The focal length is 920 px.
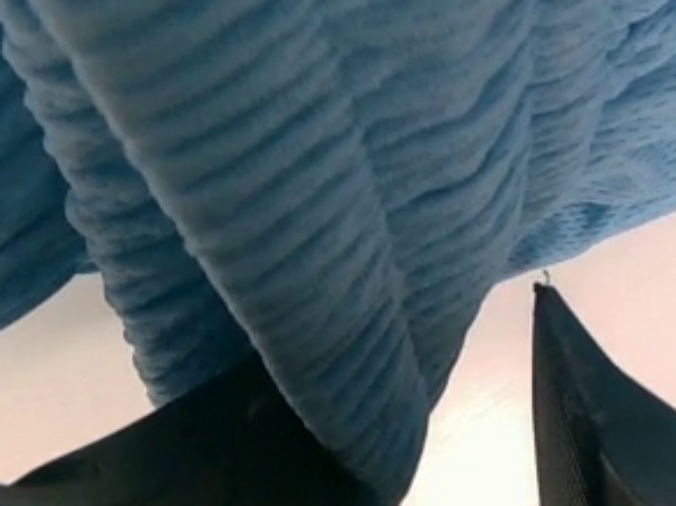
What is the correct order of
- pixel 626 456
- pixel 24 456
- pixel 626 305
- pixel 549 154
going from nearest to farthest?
pixel 626 456, pixel 549 154, pixel 24 456, pixel 626 305

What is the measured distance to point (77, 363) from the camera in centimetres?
16.9

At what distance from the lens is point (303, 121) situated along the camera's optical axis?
0.278 feet

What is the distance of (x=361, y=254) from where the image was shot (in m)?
0.098

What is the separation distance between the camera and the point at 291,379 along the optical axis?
9.9 centimetres

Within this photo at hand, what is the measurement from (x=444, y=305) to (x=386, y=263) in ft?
0.055

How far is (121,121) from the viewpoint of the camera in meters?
0.079

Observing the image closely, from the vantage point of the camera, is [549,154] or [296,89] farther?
[549,154]

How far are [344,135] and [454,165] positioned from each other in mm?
19

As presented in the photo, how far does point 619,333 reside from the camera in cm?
23.1

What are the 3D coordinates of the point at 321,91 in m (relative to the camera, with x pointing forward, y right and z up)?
(0.085, -0.001, 0.015)

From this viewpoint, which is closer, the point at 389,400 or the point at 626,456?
the point at 626,456

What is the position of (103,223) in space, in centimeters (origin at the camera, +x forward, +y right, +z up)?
(9.8, -2.4, 0.3)

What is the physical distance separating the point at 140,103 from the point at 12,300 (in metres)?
0.041

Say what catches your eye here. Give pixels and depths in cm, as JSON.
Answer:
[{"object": "ribbed waistband", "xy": [268, 98], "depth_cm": 8.1}]

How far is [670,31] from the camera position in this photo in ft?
0.400

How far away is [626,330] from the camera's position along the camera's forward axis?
0.762 feet

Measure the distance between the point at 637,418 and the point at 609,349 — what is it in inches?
6.05
